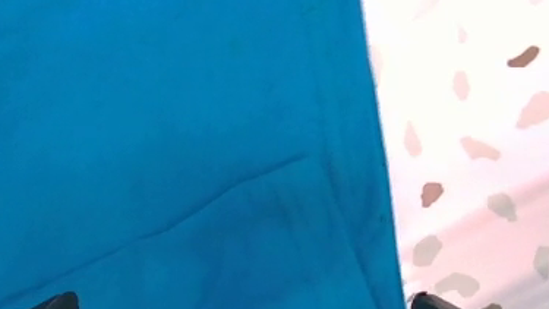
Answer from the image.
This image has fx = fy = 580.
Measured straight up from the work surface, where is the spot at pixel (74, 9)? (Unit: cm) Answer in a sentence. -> Its height is 0.0 centimeters.
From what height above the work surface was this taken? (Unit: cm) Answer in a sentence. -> It's 22.2 centimeters up.
